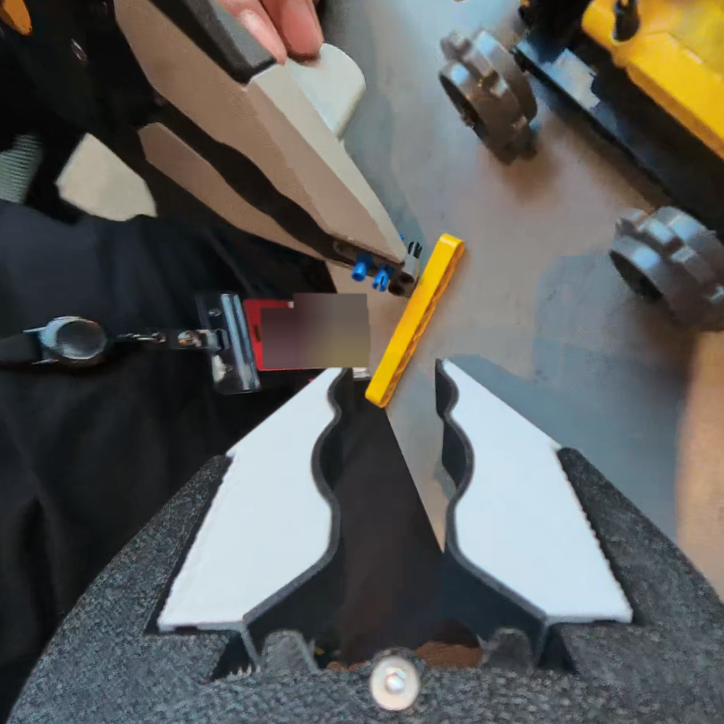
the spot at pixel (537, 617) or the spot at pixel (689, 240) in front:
The spot at pixel (537, 617).
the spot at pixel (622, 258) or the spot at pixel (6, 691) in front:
The spot at pixel (622, 258).
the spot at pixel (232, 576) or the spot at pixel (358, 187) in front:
The spot at pixel (232, 576).
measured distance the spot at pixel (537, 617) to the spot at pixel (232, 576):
47 mm.
